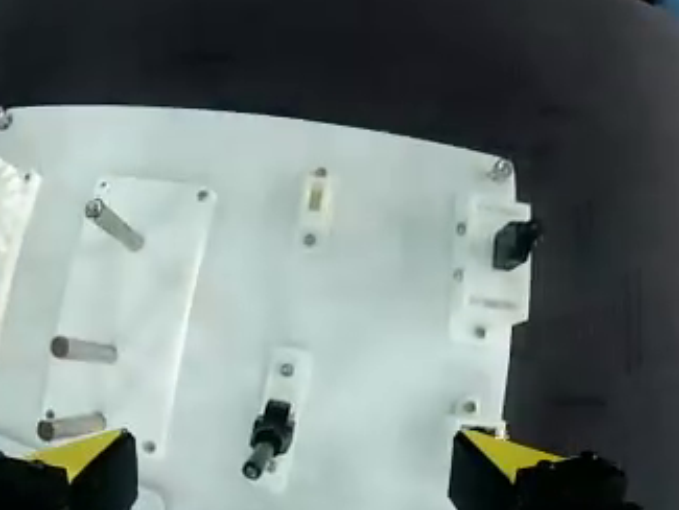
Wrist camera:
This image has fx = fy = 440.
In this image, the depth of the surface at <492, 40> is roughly 24.3 cm.
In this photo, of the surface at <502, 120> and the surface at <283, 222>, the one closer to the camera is the surface at <283, 222>.
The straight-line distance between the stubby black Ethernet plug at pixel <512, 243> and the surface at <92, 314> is 17.3 cm.
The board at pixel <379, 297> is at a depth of 18.5 cm.
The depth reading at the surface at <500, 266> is 16.8 cm.
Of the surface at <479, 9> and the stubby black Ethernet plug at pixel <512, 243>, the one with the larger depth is the surface at <479, 9>.
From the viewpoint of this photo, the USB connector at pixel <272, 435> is 12.6 cm away.
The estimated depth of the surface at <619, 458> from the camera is 17.7 cm.
